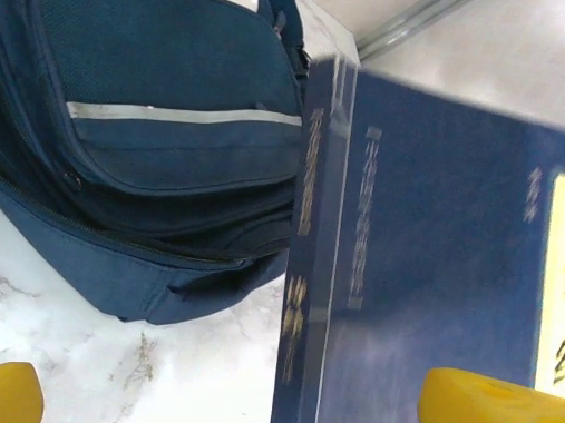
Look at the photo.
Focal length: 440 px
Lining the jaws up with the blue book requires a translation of six centimetres to the right and one centimetre up.
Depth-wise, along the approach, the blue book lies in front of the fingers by four centimetres.
